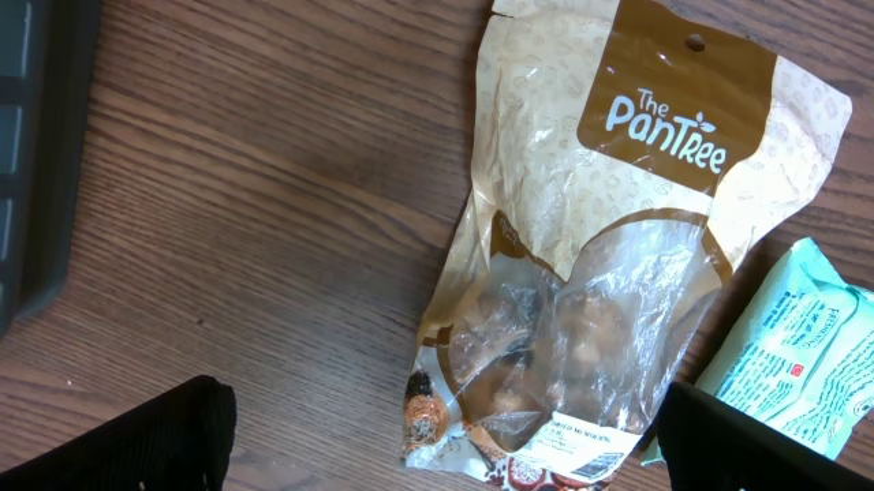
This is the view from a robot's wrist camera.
Which way, left or right in the camera view, would the white barcode label at (581, 449) need to slide to close the horizontal gap with the green packet at (790, 370)? Right
To stack the green packet at (790, 370) on top of the white barcode label at (581, 449), which way across the picture must the green packet at (790, 370) be moved, right or left? Left
If the photo were flipped upside down, which of the white barcode label at (581, 449) or the green packet at (790, 370) would end up nearer the bottom edge? The green packet
Using the usual image convention with the origin at the top-left corner, which has a greater row index: the white barcode label at (581, 449) or the green packet at (790, 370)? The white barcode label
